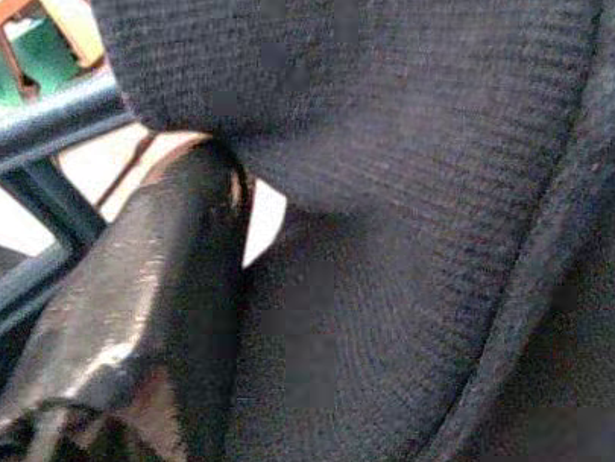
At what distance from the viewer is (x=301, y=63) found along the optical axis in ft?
0.232

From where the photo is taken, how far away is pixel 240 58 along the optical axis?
0.071 m

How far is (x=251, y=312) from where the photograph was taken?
7.9 cm

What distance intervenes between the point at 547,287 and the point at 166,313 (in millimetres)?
40

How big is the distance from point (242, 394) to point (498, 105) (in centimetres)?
4.3

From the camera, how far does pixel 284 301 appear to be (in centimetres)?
7.9

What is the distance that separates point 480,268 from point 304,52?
0.032 metres

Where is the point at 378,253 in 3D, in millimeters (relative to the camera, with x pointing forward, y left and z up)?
(73, -9, -2)

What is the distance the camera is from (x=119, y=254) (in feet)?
0.217

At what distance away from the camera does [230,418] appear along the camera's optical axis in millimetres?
71

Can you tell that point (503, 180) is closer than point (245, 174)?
Yes

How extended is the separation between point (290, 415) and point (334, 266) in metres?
0.018

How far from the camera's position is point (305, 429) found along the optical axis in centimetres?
7.1

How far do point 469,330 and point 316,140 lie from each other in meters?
0.029

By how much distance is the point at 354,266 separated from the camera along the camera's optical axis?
0.249 ft

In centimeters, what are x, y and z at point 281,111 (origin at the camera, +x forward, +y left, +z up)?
(7.5, 0.3, 1.5)

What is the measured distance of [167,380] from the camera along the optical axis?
0.192ft

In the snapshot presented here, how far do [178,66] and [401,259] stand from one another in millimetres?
35

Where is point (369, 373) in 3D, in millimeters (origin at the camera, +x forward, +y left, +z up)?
(72, -7, -16)

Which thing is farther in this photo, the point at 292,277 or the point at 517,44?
the point at 292,277
